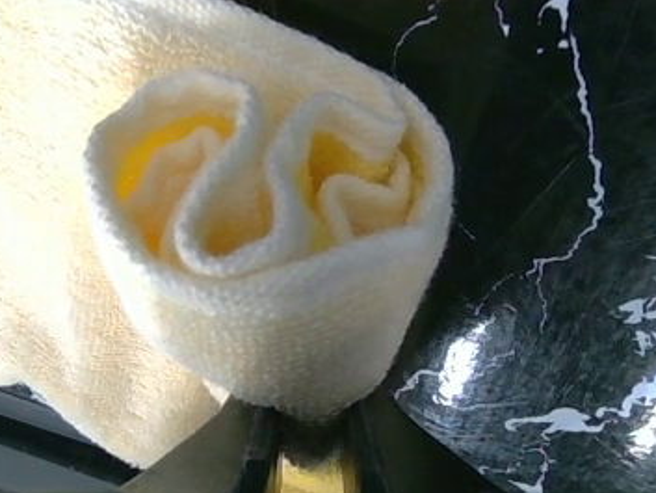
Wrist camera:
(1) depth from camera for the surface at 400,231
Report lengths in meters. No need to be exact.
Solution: Estimated at 0.10 meters.
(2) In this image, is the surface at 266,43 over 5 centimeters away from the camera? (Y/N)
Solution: Y.
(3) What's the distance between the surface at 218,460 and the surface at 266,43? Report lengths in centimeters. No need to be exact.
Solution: Around 6 centimeters, point to point.
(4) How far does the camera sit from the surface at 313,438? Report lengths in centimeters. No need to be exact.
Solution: Estimated at 12 centimeters.
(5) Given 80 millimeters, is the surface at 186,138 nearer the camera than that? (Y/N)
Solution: N.
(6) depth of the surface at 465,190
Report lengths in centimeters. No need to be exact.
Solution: 13 centimeters, roughly.
